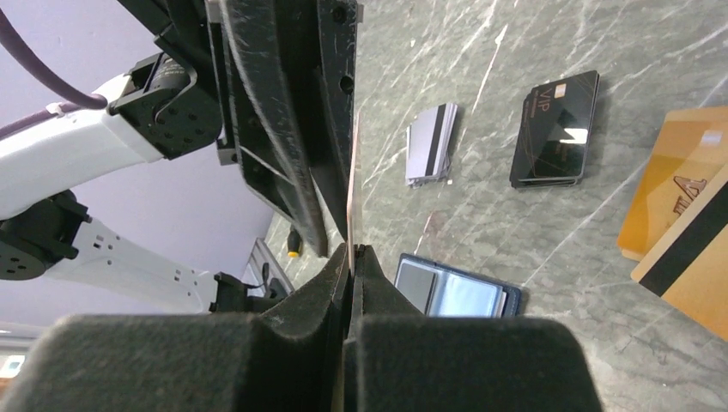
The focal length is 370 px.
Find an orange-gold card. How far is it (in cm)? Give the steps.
Location: (688, 158)
Edges: (654, 244), (709, 108)
Size in pixels = √((709 - 654)² + (244 - 108)²) = 147 px
Actual size ≈ 8.9 cm
Depth = focal length · actual size / size in pixels = 370 · 8.9 / 147 = 22.4 cm
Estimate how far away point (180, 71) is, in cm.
26.9
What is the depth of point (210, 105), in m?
0.267
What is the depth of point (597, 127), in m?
0.280
